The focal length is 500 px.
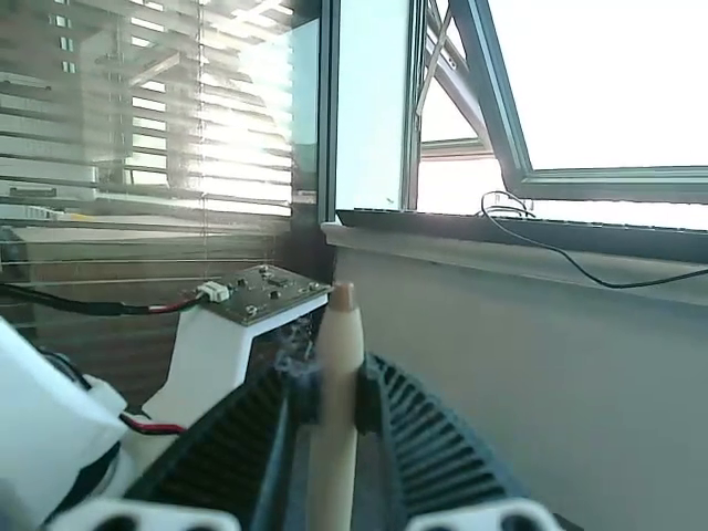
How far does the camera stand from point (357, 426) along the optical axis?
12.8cm

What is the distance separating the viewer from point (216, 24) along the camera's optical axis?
27.13 inches

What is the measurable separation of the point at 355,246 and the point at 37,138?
1.321ft

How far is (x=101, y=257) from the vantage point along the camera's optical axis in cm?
63.0

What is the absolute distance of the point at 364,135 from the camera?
85.0 centimetres

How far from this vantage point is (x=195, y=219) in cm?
69.9

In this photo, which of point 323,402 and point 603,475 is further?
point 603,475

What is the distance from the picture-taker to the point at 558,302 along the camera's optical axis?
497 mm

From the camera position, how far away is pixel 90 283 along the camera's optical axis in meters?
0.63

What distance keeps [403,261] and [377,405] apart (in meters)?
0.55

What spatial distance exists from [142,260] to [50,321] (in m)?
0.13

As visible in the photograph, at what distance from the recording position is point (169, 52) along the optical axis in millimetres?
653

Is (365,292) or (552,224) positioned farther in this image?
(365,292)

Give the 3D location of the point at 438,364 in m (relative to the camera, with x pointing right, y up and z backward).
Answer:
(0.089, -0.124, -0.628)

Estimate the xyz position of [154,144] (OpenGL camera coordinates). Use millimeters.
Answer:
(-278, 159, -653)

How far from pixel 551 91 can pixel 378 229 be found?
0.52m

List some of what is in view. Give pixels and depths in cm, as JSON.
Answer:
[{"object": "beige stick", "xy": [337, 328], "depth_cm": 12.5}]

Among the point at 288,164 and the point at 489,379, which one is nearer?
the point at 489,379
